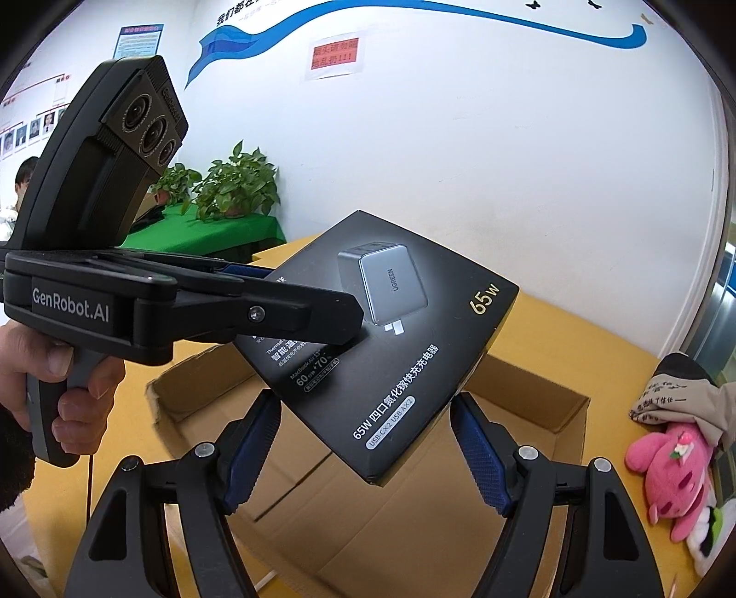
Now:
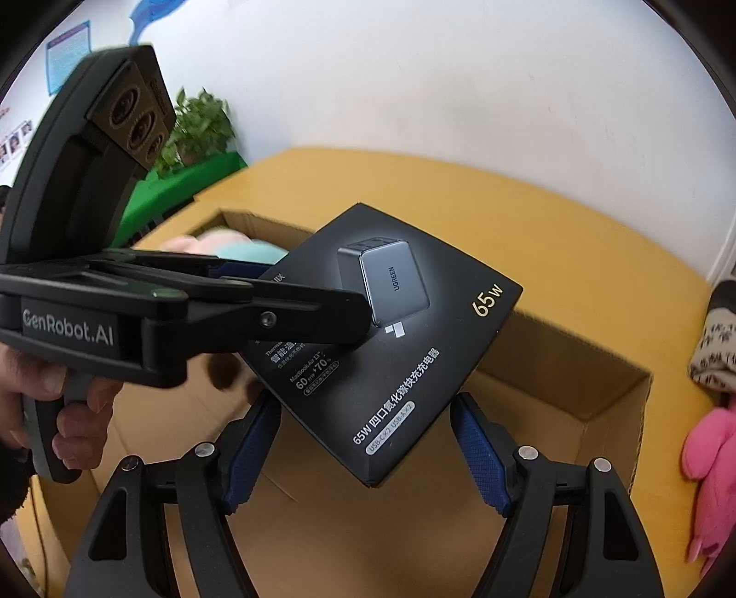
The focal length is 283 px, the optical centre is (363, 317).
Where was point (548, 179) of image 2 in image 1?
[536, 290]
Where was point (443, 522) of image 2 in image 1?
hidden
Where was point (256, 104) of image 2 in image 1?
[309, 182]
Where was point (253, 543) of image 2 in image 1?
[388, 505]
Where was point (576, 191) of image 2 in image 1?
[556, 299]
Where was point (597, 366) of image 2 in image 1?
[562, 404]
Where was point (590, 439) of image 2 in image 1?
[561, 442]
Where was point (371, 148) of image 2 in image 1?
hidden
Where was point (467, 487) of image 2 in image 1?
hidden
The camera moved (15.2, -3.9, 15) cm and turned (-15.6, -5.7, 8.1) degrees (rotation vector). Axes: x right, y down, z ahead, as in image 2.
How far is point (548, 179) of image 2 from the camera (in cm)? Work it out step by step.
Same point in image 1: (536, 290)
Lens distortion: too large to triangulate
Depth by eye ~ 48.1 cm
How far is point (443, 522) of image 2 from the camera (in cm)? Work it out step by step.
Same point in image 1: hidden, so can't triangulate
Depth by eye ~ 14.1 cm
